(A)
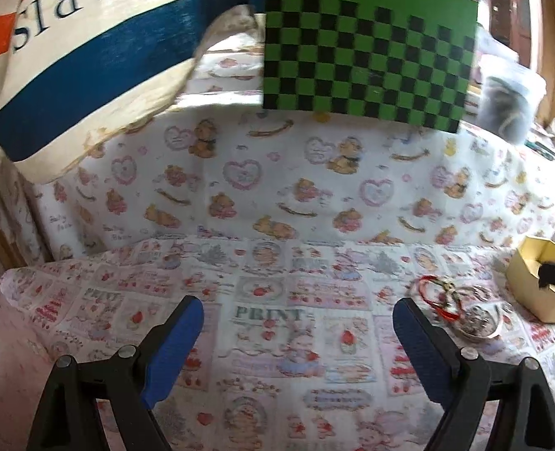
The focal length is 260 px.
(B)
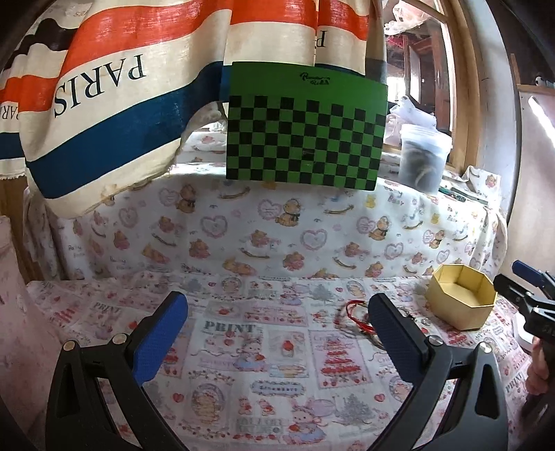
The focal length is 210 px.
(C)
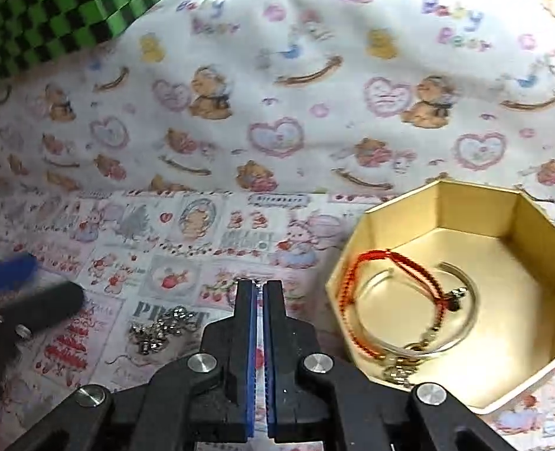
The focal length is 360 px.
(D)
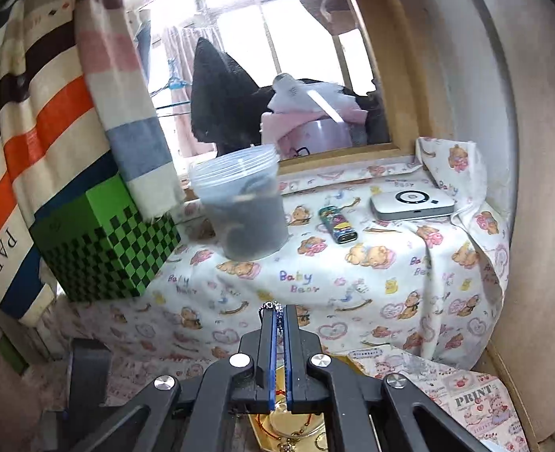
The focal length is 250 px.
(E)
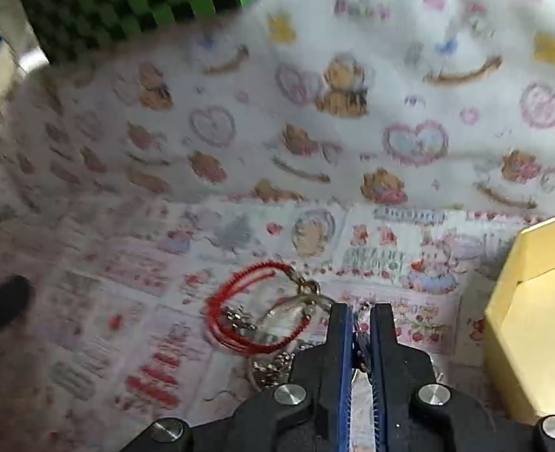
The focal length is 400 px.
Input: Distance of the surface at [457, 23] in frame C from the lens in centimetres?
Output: The surface at [457, 23] in frame C sits about 13.8 centimetres away.
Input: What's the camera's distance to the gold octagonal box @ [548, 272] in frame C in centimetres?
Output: Somewhere near 15.3 centimetres.
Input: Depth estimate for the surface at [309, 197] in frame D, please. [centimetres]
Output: 31.3 centimetres.
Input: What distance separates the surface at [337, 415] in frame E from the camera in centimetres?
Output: 7.5 centimetres, roughly.
